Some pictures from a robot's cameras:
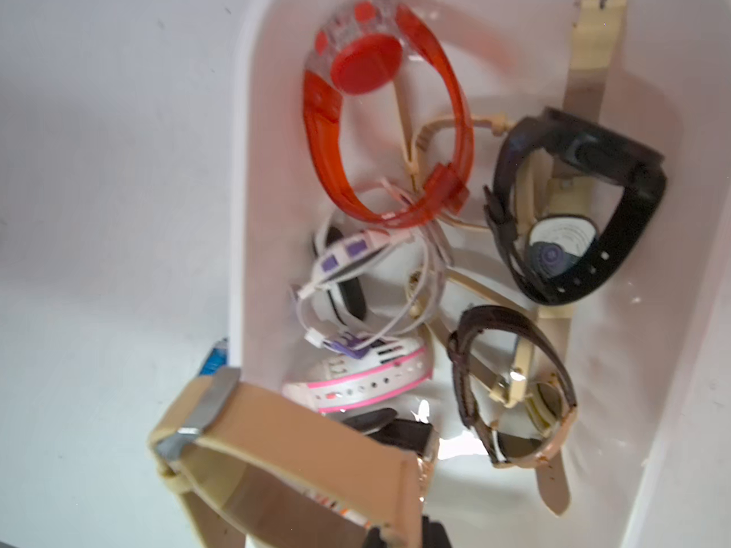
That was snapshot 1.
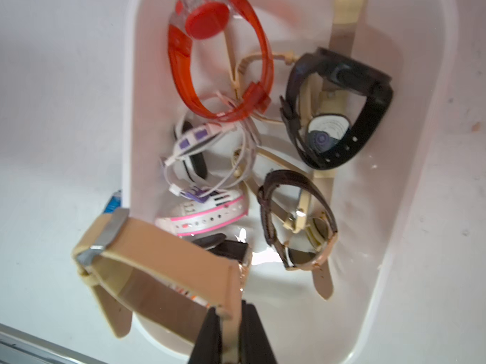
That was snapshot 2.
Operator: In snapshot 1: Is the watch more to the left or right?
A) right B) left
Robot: A
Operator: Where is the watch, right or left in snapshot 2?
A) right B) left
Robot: A
